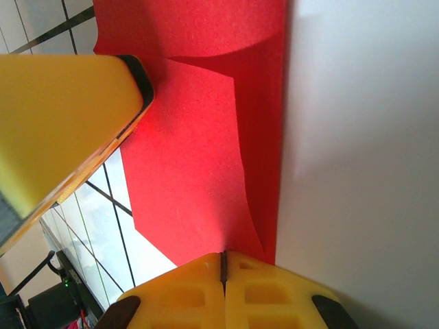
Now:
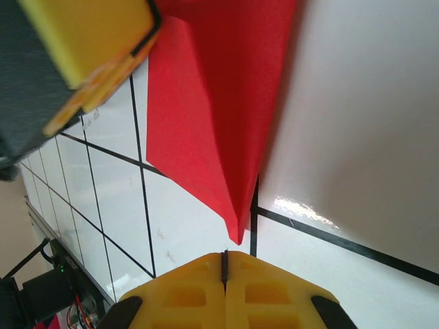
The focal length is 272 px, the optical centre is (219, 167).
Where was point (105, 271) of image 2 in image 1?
[102, 291]
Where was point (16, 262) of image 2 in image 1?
[30, 268]
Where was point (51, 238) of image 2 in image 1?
[58, 249]
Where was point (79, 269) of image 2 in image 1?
[82, 283]
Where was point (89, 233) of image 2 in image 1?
[87, 255]
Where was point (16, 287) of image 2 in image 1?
[21, 304]
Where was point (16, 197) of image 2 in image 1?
hidden
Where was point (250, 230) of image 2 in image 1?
hidden
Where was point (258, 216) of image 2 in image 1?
hidden
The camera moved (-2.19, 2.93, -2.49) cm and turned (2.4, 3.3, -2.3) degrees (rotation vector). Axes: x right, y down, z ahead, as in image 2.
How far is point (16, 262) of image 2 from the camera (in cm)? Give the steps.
In image 1: (30, 268)
Lens distortion: small
Without the rotation = (30, 268) rotated by (-2.4, -3.3, 2.3) degrees = (-2, 277)
Disparity in x = -2 − 16 = -18 px
Pixels from centre = -2 − 219 = -221 px
Depth = (focal length × move right − pixels from centre × move ahead) ÷ disparity = (272 × (-2.19) − (-221) × (-2.49)) ÷ (-18) = (-595.68 − 550.29) ÷ (-18) = -1145.97 ÷ (-18) = 63.7 cm
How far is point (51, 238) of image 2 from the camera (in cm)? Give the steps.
In image 1: (58, 249)
Lens distortion: small
Without the rotation = (58, 249) rotated by (-2.4, -3.3, 2.3) degrees = (30, 258)
Disparity in x = 30 − 51 = -21 px
Pixels from centre = 30 − 219 = -189 px
Depth = (focal length × move right − pixels from centre × move ahead) ÷ disparity = (272 × (-2.19) − (-189) × (-2.49)) ÷ (-21) = (-595.68 − 470.61) ÷ (-21) = -1066.29 ÷ (-21) = 50.8 cm
